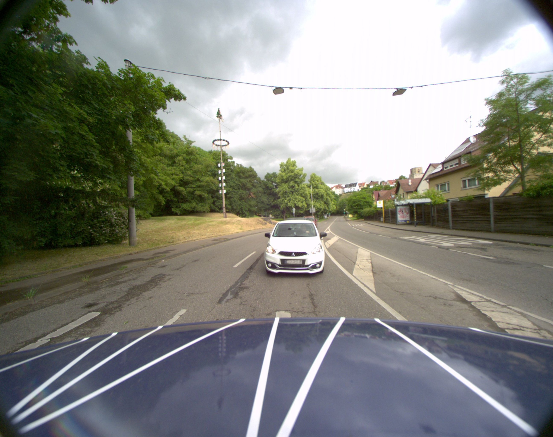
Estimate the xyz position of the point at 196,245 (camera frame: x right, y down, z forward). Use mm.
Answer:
(-4953, 1538, 11833)

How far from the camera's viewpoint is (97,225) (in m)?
10.1

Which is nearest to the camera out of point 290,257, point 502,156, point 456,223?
point 290,257

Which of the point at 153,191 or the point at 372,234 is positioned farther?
the point at 153,191

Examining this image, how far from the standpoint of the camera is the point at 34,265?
23.3ft

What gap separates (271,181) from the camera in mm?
65174

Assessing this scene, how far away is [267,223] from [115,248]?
69.0 feet

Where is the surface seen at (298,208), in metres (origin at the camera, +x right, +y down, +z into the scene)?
(5.02, -2.97, 47.23)

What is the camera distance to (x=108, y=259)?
8.14 m

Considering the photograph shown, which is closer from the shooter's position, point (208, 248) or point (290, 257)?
point (290, 257)

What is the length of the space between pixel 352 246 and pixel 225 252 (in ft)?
22.3

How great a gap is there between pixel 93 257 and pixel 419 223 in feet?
87.7

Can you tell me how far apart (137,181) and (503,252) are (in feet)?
51.1

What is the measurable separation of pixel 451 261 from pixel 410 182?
1980 inches

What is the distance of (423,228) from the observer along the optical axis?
17.3m

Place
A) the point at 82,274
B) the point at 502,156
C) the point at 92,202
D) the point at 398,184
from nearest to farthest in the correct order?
the point at 82,274 → the point at 92,202 → the point at 502,156 → the point at 398,184

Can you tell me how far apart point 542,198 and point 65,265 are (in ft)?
66.2

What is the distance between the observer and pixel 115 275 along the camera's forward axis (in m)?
5.89

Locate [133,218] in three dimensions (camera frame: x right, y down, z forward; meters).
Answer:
(-7.53, -0.11, 10.12)

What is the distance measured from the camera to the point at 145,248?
1056cm

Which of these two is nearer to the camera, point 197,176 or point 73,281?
point 73,281

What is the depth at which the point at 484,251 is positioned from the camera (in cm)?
791

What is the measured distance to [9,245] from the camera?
5.76 m
